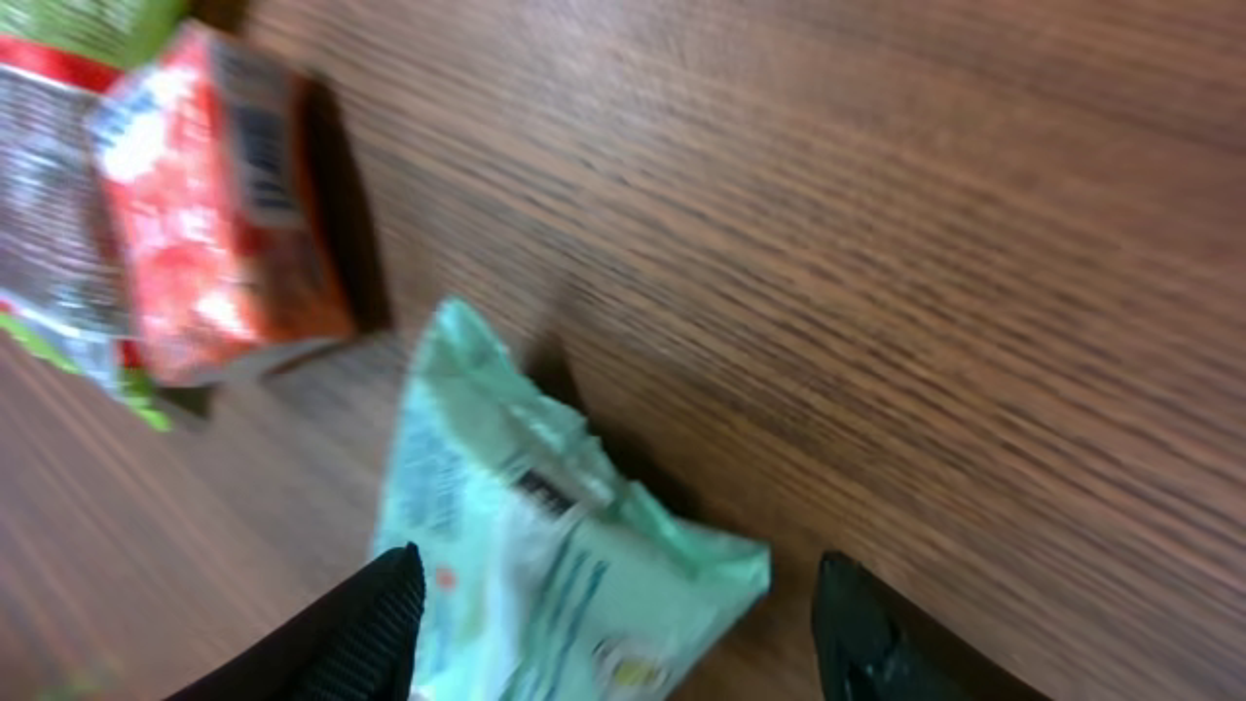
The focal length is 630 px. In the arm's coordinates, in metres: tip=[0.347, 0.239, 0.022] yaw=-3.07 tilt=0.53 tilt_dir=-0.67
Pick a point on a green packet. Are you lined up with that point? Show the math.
Green packet: pixel (590, 590)
Going straight down, the gripper lands at: (625, 570)
Error right in the picture ≈ -0.005 m
Error up in the picture ≈ -0.004 m
Picture right, in the arm's axes = (cos(yaw), sin(yaw)) = (cos(-3.07), sin(-3.07)) = (-0.997, -0.072)
Picture up, in the arm's axes = (-sin(yaw), cos(yaw)) = (0.072, -0.997)
Move = error right × picture right + error up × picture up = -0.005 × (-0.997, -0.072) + (-0.004) × (0.072, -0.997) = (0.005, 0.004) m
New position = tip + move = (0.347, 0.239) + (0.005, 0.004) = (0.352, 0.243) m
Length of the move = √(0.005² + 0.004²) = 0.006 m
Lined up (within 0.02 m)? 0.006 < 0.02, so yes
